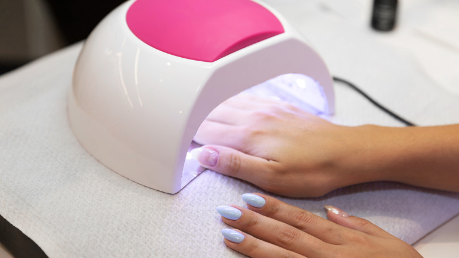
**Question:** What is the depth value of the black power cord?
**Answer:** around 54.5 cm

